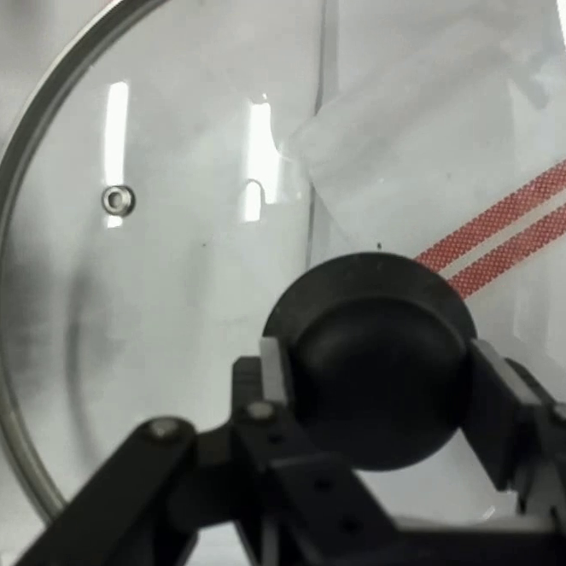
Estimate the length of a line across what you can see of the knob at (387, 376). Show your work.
Actual size ≈ 5.8 cm
Opposite edges: (340, 257), (421, 460)
Size in the image = √((421 - 340)² + (460 - 257)²) = 219 px
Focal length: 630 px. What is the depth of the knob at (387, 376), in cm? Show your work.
Depth = focal length · actual size / size in the image = 630 · 5.8 / 219 = 16.7 cm
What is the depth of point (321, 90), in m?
0.254
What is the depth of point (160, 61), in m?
0.256
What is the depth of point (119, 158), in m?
0.260
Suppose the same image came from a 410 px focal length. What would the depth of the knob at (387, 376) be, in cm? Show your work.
Depth = focal length · actual size / size in the image = 410 · 5.8 / 219 = 10.9 cm
